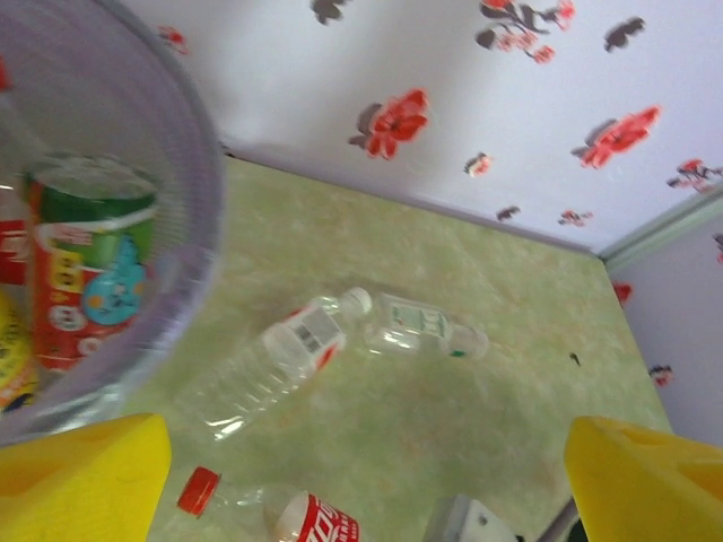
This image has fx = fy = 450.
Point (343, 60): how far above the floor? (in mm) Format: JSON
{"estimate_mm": 167}
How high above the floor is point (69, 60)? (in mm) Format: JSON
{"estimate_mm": 241}
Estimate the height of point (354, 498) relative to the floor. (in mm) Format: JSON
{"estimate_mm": 0}
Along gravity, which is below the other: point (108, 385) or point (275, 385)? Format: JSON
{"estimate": "point (275, 385)"}
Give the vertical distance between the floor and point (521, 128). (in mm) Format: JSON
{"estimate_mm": 174}
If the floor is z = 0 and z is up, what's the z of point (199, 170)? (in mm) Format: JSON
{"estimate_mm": 269}
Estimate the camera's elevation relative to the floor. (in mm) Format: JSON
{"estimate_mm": 431}
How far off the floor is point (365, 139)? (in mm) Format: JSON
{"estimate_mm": 76}
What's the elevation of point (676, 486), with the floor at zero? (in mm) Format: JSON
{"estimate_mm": 389}
